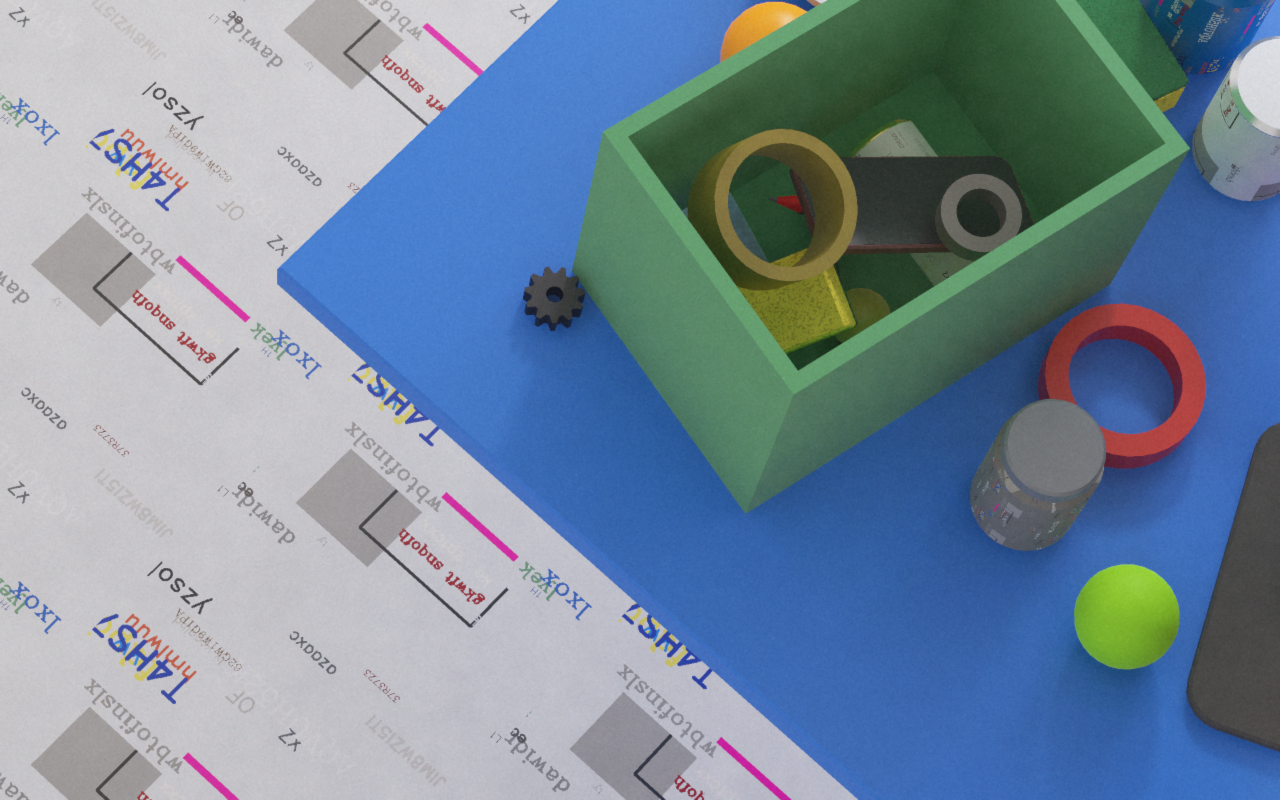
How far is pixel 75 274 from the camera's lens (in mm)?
3052

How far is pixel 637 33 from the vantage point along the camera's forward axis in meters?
2.478

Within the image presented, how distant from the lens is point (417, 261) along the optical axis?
2.403m

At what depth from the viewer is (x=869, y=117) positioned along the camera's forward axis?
8.104 feet

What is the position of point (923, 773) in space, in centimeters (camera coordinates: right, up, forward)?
(17.9, -23.6, 231.7)

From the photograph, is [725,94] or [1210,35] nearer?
[725,94]

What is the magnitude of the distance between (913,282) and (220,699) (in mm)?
791

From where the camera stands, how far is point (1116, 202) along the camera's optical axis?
224.7cm

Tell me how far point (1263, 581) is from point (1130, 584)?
0.117 metres

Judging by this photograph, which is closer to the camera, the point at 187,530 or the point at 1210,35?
the point at 1210,35

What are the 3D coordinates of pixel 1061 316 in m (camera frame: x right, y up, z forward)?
(0.280, 0.055, 2.437)

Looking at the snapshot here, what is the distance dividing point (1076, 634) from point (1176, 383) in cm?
18.7

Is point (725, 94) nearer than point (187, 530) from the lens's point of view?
Yes

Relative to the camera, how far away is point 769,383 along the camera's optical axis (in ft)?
7.178

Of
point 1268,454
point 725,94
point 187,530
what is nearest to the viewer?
point 725,94

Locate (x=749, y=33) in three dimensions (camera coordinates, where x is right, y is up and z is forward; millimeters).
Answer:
(72, 241, 2417)

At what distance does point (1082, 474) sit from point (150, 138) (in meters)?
1.103

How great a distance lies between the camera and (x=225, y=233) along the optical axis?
3.079 m

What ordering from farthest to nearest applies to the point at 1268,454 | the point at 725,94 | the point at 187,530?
the point at 187,530 → the point at 1268,454 → the point at 725,94

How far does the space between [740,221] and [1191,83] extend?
35.7cm

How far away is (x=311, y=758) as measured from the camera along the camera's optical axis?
2.929 meters

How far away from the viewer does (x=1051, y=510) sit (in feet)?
7.526

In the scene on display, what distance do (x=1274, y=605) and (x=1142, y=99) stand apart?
0.353 m
